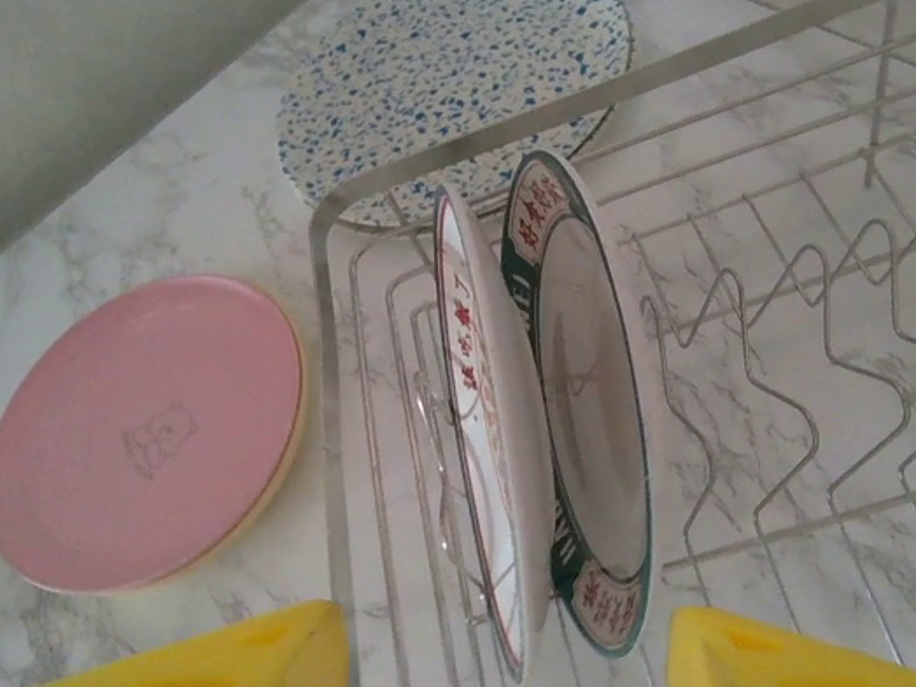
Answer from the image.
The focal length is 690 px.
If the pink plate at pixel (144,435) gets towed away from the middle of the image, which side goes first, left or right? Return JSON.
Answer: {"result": "left"}
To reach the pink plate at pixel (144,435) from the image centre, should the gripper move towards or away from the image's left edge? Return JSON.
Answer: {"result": "towards"}
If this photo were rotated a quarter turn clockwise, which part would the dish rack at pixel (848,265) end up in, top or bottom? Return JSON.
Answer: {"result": "bottom"}
